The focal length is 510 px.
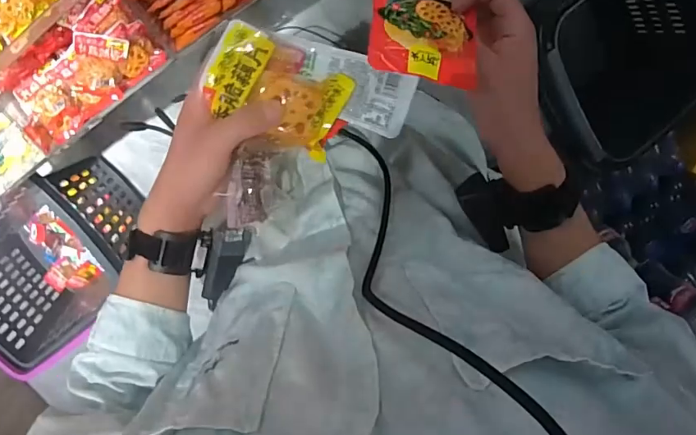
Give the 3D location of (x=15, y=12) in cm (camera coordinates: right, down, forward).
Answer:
(-43.4, -26.7, 52.0)

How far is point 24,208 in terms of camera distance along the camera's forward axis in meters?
1.404

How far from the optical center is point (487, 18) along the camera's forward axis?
0.365 meters

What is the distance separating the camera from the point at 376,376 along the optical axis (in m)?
0.267

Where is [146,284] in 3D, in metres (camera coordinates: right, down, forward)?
(-0.165, 0.058, 0.395)

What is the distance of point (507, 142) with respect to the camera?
1.270ft

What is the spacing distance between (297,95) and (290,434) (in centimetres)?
24.5

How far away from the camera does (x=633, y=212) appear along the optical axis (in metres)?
1.240

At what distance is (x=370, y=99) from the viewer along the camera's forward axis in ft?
1.305

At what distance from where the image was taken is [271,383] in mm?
283

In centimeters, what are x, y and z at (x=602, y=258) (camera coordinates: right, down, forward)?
(22.2, 4.0, 39.8)

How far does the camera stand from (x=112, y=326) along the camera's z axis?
1.251 ft

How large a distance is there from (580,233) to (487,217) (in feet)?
0.278

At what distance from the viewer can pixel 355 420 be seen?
0.241 m

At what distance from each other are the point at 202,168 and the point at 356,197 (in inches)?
5.57
